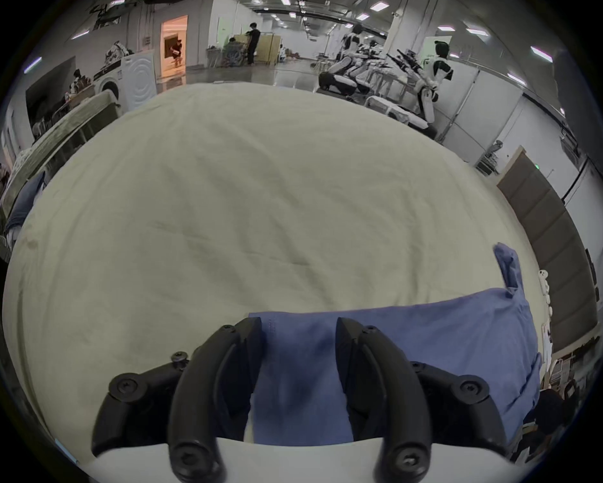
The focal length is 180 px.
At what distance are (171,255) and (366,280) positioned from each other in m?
0.172

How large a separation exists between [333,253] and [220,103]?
0.474 m

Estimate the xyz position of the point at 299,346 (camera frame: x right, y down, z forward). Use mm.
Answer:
(-1, 72, 112)

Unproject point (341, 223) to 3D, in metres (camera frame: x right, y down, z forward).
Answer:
(0.042, -0.019, 0.186)

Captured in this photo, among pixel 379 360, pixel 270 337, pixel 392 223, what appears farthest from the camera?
pixel 392 223

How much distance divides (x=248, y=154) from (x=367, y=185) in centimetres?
16.9

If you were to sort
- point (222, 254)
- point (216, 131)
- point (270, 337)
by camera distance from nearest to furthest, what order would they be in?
1. point (270, 337)
2. point (222, 254)
3. point (216, 131)

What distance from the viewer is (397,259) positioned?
17.4cm

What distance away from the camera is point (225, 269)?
0.135 m

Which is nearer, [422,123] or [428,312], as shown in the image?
[428,312]

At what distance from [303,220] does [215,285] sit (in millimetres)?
101

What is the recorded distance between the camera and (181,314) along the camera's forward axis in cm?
10.9

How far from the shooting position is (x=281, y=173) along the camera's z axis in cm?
21.3

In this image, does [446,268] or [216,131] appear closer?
[446,268]

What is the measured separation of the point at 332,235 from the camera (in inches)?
6.86

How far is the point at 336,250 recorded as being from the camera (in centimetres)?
16.5

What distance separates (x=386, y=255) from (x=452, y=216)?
0.219m

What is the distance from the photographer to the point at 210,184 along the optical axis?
183 millimetres

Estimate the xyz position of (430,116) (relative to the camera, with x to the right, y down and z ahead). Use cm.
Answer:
(168.1, -162.5, 161.1)

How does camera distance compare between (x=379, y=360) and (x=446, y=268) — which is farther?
(x=446, y=268)

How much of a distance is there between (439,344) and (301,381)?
143 mm

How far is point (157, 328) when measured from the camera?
0.320ft

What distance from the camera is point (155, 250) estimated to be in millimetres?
129
